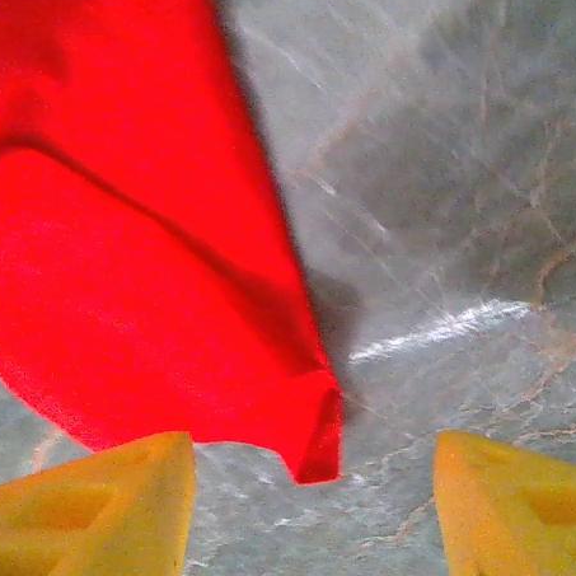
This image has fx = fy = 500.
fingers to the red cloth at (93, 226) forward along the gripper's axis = 6 cm
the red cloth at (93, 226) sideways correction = Left 6 cm
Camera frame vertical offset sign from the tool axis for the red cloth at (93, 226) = Up
